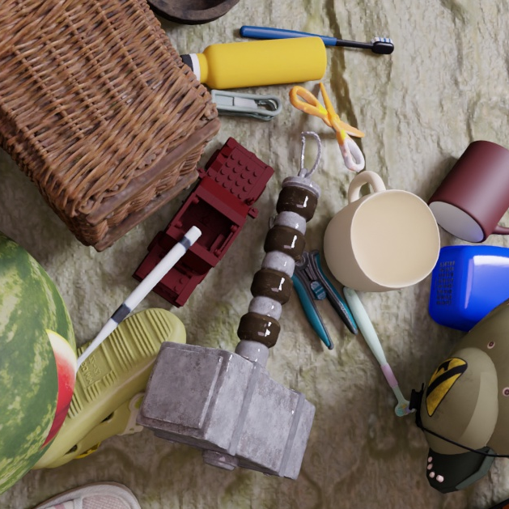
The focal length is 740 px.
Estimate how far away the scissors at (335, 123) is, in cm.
74.4
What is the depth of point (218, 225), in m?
0.685
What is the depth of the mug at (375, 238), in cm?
74.2
